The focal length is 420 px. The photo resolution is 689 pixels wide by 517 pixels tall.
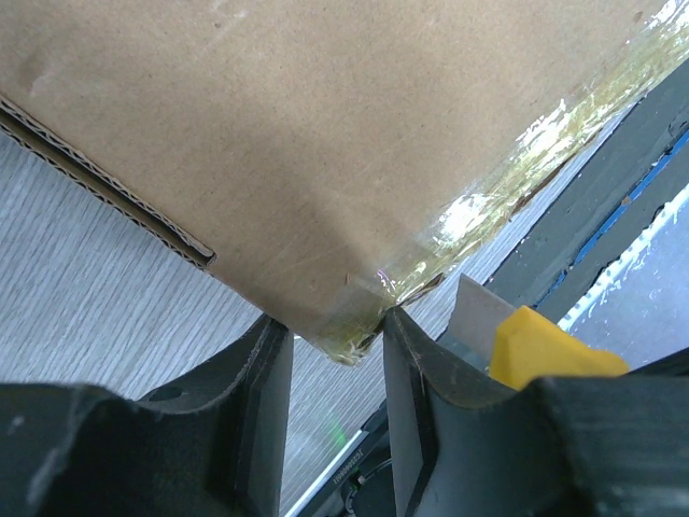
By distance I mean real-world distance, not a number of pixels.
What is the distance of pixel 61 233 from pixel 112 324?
4.3cm

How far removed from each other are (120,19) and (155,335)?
0.446 ft

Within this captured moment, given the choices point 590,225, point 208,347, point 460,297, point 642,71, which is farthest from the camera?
point 590,225

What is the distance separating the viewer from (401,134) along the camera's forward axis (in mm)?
102

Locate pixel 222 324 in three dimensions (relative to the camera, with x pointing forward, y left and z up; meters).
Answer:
(0.187, 0.055, -0.028)

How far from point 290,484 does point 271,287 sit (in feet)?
0.755

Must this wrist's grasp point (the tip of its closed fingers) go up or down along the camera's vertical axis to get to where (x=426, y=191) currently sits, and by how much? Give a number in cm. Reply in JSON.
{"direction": "up", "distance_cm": 3.7}

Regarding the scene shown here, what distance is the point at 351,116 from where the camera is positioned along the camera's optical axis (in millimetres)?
94

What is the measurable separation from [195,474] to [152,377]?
145 mm

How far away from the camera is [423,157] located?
0.358 feet

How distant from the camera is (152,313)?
0.554 feet

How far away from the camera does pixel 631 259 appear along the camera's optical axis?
318mm

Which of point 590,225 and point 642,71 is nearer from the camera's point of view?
point 642,71

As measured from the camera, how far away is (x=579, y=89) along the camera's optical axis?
121mm

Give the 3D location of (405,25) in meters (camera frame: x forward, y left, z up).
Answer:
(0.089, -0.013, 0.050)

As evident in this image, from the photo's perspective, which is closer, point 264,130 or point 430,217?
point 264,130

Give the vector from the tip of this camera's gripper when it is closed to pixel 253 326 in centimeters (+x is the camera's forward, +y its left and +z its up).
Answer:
(-3.2, 2.2, 0.0)

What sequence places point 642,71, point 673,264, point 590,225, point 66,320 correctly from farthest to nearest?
point 673,264 → point 590,225 → point 66,320 → point 642,71

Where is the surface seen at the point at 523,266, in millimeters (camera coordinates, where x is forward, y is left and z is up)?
(264, -112, -4)

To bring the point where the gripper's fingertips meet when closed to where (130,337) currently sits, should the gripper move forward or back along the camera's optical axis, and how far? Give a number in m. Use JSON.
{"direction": "forward", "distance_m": 0.021}

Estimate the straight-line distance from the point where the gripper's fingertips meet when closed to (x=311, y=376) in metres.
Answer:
0.097

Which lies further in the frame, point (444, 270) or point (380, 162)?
point (444, 270)

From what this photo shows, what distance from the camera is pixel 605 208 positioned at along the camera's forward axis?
0.269 metres

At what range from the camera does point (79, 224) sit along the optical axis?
0.139 m

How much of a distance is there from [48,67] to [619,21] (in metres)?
0.136

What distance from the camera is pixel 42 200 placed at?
0.131m

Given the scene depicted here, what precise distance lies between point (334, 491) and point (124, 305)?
223 mm
